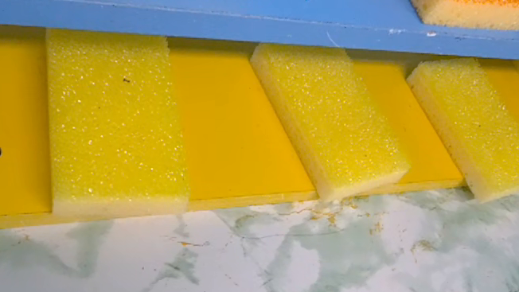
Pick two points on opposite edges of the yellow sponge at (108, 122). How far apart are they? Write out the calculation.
Real span ≈ 6.9 cm
Opposite edges: (49, 125), (179, 119)
Span in the image = √((179 − 49)² + (125 − 119)²) = 130 px
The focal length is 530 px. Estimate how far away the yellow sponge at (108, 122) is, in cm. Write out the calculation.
Depth = focal length × real span ÷ span in the image = 530 × 6.9 ÷ 130 = 28.1 cm
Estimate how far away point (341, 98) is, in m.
0.37
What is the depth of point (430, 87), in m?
0.43
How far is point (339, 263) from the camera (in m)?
0.34
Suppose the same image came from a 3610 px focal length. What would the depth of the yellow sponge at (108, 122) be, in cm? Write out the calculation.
Depth = focal length × real span ÷ span in the image = 3610 × 6.9 ÷ 130 = 191.6 cm
